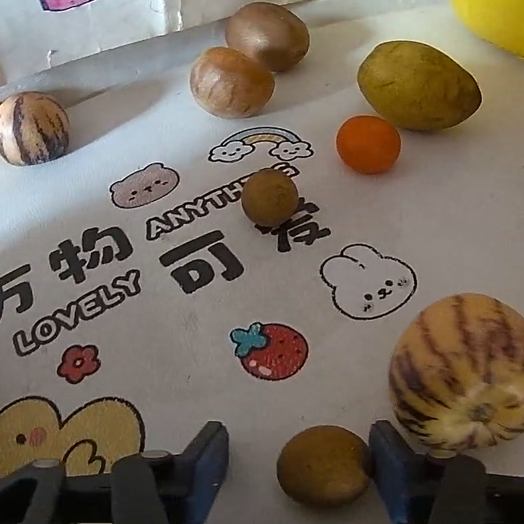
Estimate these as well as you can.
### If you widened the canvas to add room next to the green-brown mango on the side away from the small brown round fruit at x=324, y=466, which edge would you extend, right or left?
right

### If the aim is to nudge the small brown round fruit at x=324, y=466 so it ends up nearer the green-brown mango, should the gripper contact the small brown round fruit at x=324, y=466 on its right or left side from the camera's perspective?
left

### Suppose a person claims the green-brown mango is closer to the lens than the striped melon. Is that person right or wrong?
wrong

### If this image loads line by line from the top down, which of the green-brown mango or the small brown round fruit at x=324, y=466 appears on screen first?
the green-brown mango

